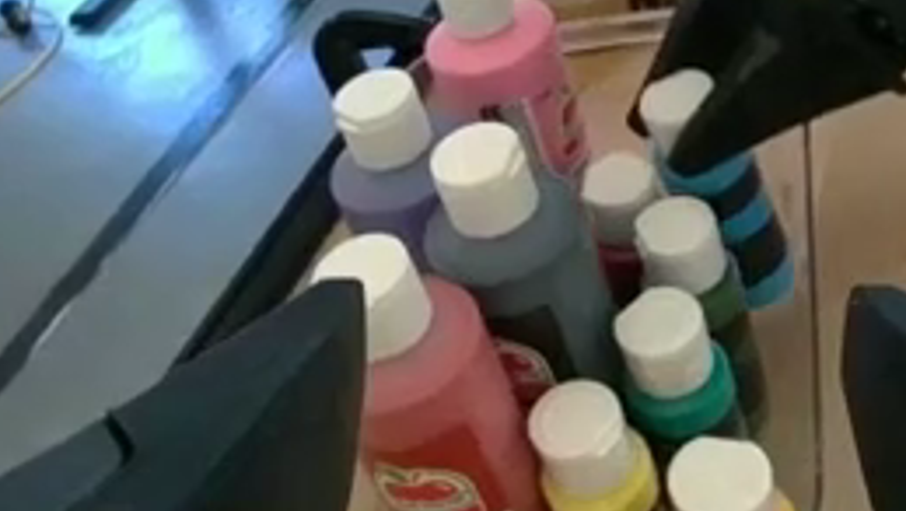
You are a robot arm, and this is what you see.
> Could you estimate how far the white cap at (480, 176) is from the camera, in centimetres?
31.6 cm
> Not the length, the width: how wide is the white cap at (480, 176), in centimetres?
2.4 cm
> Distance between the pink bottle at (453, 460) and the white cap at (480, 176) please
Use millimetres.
78 mm
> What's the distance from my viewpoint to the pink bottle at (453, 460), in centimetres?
31.2 cm
